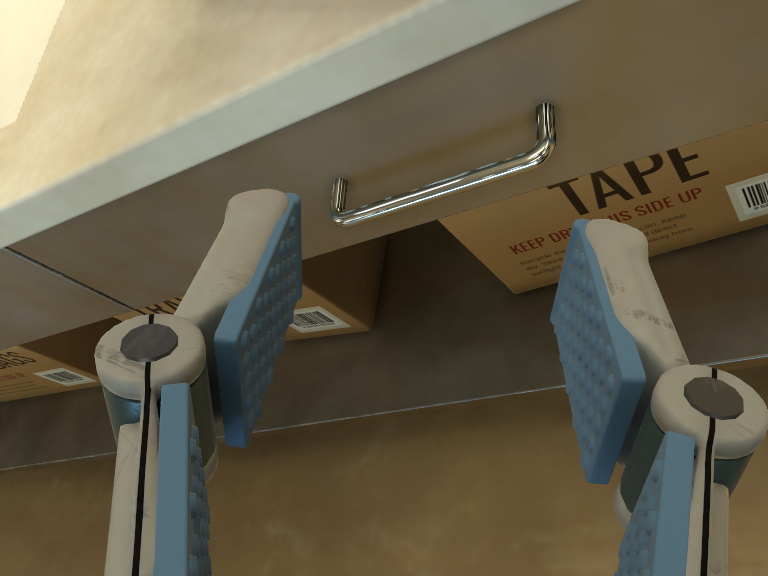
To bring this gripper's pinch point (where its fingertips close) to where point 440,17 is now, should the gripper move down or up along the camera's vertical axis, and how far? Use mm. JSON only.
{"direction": "up", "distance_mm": 139}

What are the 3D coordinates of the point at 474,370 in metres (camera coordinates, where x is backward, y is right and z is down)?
(-1.033, 0.128, 0.117)

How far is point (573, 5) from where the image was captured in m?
0.385

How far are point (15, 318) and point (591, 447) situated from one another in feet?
2.678

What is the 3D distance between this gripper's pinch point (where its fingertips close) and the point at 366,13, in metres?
0.295

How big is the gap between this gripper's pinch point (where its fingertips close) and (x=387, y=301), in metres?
1.046

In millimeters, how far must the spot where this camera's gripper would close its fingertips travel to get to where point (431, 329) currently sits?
975

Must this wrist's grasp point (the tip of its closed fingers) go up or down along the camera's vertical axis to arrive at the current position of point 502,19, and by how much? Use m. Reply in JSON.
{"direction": "up", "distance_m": 0.138}

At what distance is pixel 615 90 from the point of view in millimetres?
438

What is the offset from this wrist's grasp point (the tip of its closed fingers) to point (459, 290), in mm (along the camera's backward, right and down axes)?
(-972, 107, 3)

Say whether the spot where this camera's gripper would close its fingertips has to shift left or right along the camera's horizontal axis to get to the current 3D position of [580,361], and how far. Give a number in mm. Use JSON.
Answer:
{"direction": "right", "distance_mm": 26}

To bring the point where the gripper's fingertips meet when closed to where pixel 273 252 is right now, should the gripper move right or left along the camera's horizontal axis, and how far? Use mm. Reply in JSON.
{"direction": "left", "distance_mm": 27}

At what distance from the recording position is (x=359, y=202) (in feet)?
1.840

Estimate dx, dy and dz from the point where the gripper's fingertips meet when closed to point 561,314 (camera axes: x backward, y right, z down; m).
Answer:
(-0.005, 0.026, 0.004)

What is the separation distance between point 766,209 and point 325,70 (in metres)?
0.659

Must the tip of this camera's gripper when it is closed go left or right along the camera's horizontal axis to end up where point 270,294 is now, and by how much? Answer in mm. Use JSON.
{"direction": "left", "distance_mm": 28}

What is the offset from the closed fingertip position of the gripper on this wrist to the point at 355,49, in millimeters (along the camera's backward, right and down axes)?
(-259, -24, -130)

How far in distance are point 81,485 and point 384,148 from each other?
1.624m

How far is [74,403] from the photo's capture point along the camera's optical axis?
5.144ft

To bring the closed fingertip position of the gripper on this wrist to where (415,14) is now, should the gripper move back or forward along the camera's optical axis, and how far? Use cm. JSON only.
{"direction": "forward", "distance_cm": 23.6}
